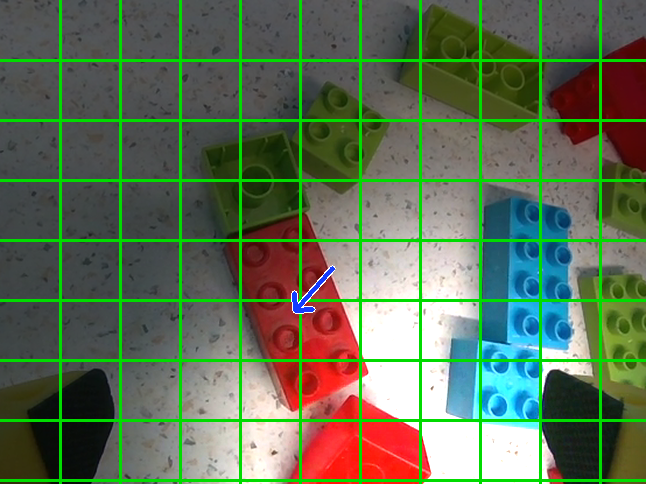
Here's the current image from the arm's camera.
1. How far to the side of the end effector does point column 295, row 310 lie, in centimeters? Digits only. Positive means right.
-1.1
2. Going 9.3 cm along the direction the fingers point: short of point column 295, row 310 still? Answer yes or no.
no
